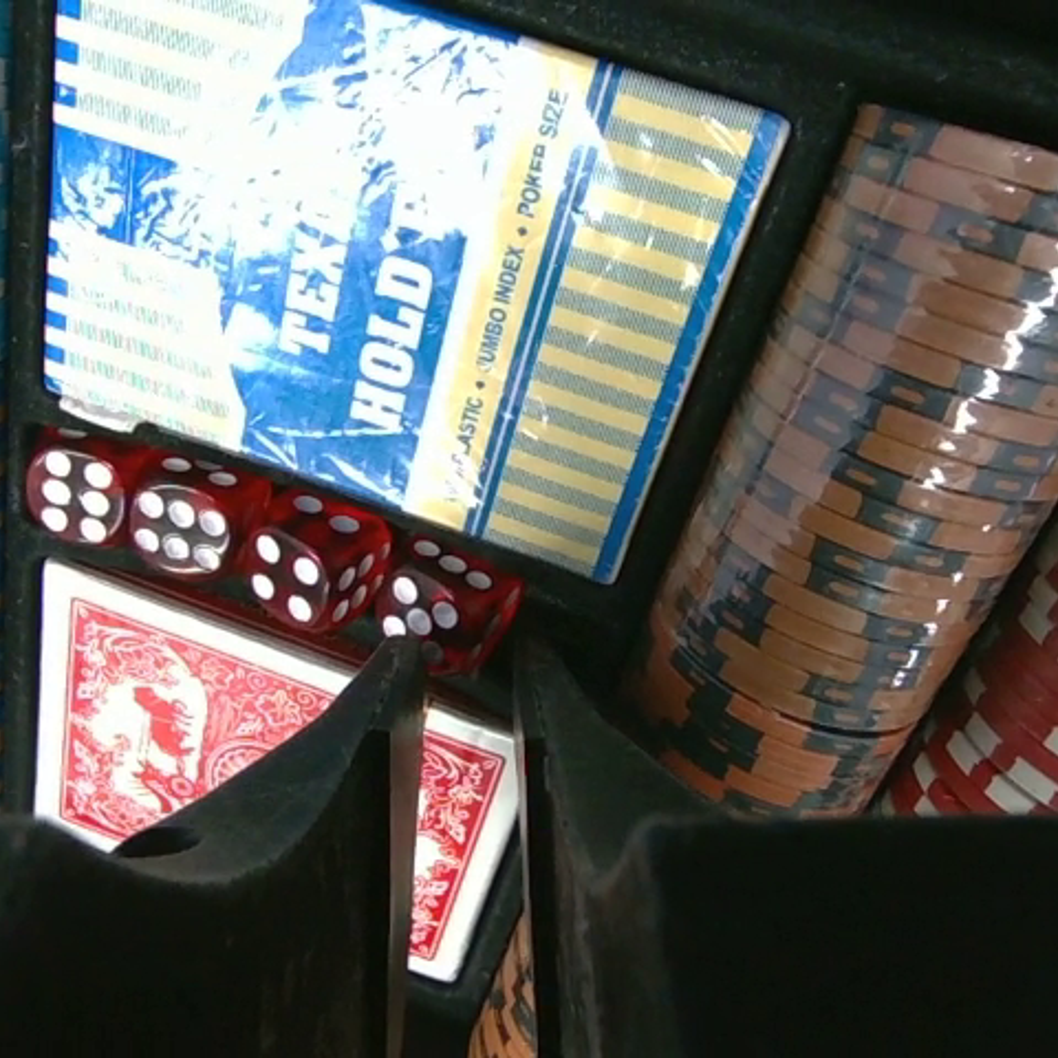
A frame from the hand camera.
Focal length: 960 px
required jaw opening for the red die near (318,552) - 21 mm
